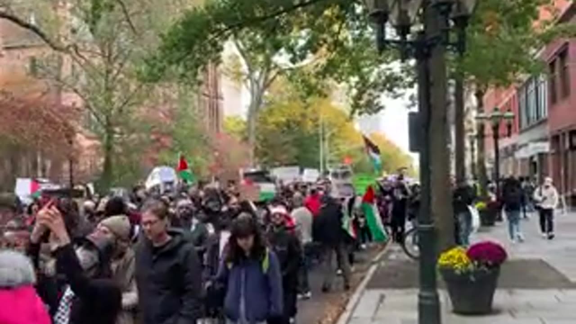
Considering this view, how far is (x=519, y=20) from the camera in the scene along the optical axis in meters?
20.4

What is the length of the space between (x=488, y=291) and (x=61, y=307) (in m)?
8.55

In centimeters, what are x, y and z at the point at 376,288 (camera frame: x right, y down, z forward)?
(148, 211, 1759)

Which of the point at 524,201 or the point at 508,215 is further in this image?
the point at 524,201

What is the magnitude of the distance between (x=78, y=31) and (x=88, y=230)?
29710 mm

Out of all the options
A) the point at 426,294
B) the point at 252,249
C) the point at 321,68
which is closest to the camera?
the point at 252,249

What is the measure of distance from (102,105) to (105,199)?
24741 mm

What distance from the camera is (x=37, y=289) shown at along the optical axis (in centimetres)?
698

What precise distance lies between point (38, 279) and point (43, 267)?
0.40 ft

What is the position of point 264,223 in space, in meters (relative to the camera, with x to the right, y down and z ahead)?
(-0.27, 0.73, 12.38)

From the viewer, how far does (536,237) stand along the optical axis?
98.3 feet

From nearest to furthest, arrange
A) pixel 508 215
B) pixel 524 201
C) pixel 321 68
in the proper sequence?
1. pixel 321 68
2. pixel 508 215
3. pixel 524 201

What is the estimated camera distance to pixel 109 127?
1545 inches

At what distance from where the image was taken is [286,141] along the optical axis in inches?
3145

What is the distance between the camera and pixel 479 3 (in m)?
18.8

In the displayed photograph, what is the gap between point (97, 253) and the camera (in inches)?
245

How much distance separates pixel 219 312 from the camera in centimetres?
973

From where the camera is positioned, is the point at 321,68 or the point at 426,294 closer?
the point at 426,294

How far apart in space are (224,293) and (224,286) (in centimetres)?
26

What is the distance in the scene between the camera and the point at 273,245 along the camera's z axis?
10992 millimetres

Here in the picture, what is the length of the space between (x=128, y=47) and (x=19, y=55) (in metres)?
18.2

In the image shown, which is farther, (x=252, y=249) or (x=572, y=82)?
(x=572, y=82)

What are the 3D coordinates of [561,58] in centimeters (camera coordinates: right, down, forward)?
(1406, -533, 5409)
